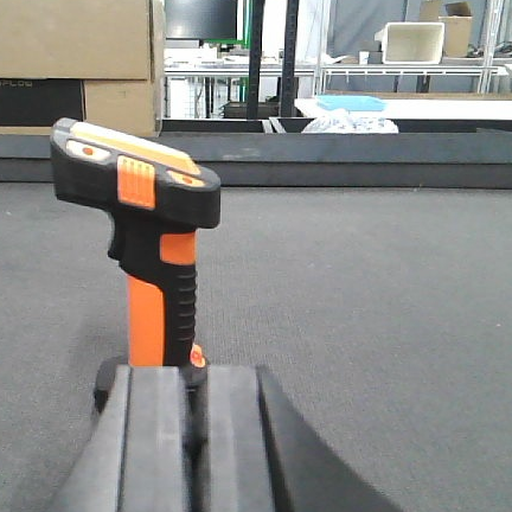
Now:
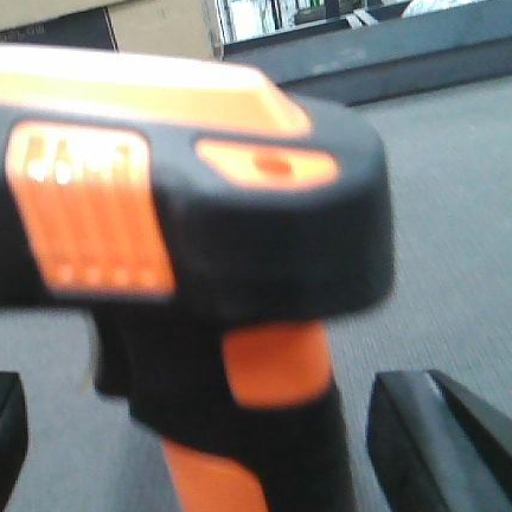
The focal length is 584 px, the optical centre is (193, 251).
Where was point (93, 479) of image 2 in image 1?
[64, 344]
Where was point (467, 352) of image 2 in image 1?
[269, 315]
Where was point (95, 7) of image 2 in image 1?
[74, 78]
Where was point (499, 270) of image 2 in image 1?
[298, 285]
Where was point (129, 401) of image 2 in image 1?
[119, 260]
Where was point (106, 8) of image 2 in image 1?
[82, 80]
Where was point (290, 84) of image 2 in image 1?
[205, 162]
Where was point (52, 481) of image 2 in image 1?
[40, 343]
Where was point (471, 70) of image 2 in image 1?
[326, 179]
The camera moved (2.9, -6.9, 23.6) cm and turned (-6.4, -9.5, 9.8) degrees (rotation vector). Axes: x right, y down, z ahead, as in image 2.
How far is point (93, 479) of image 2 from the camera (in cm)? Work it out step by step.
In image 1: (64, 344)
Lens distortion: small
Corrected for the turn = (64, 344) rotated by (6.4, 9.5, -9.8) degrees = (175, 289)
Parallax in y = 289 - 479 = -190 px
Pixels from centre = 289 - 251 = 38 px
Depth = (focal length * move down - pixels from centre * move ahead) / parallax = (584 * (-6.9) - 38 * 23.6) / (-190) = (-4029.6 - 896.8) / (-190) = -4926.4 / (-190) = 25.9 cm
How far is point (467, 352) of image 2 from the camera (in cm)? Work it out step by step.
In image 1: (269, 315)
Lens distortion: small
Corrected for the turn = (269, 315) rotated by (6.4, 9.5, -9.8) degrees = (374, 228)
Parallax in y = 228 - 352 = -124 px
Pixels from centre = 228 - 251 = -23 px
Depth = (focal length * move down - pixels from centre * move ahead) / parallax = (584 * (-6.9) - (-23) * 23.6) / (-124) = (-4029.6 - (-542.8)) / (-124) = -3486.8 / (-124) = 28.1 cm
